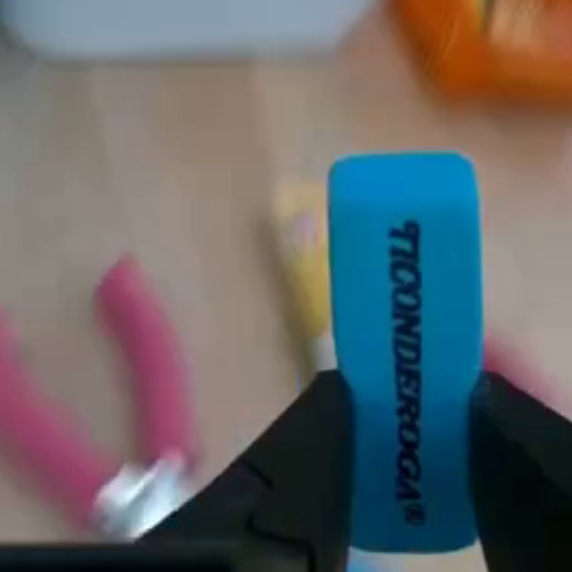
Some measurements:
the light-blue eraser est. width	20 mm.
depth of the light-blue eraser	91 mm.
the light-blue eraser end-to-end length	56 mm.
